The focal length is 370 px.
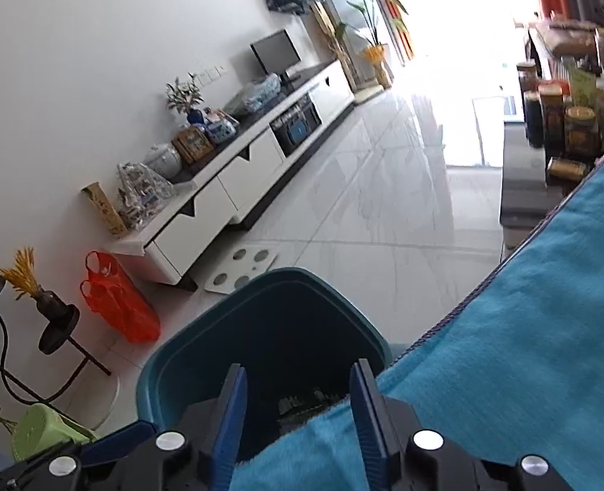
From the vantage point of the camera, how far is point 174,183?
62.64 inches

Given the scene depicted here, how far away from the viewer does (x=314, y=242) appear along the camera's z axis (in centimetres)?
152.0

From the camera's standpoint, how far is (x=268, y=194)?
6.337 feet

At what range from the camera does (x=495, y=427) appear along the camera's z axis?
119mm

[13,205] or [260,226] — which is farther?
[260,226]

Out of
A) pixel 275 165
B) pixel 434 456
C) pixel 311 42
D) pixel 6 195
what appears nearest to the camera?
pixel 434 456

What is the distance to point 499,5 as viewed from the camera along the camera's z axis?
8.554ft

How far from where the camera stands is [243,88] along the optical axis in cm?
217.0

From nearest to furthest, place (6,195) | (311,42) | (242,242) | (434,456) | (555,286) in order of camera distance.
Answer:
1. (434,456)
2. (555,286)
3. (6,195)
4. (242,242)
5. (311,42)

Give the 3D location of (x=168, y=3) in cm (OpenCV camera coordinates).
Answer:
(-76.0, -143.8, 167.9)

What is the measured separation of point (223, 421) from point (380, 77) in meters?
3.141

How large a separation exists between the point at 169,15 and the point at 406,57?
2.203 metres

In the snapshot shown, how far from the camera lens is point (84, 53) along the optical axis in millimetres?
1353

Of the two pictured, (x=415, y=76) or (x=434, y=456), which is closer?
(x=434, y=456)

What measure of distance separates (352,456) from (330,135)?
2.398 meters

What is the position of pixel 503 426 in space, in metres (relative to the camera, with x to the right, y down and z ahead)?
(0.083, 0.071, 0.118)

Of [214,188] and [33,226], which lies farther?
[214,188]

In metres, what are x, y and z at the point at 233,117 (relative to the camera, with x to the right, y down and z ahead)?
(-0.388, -0.738, 1.978)

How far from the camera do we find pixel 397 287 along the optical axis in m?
1.155

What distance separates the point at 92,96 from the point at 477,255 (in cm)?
176.6

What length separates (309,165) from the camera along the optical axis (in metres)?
2.139

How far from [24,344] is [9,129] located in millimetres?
927

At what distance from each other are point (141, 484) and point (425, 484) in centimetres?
6.0
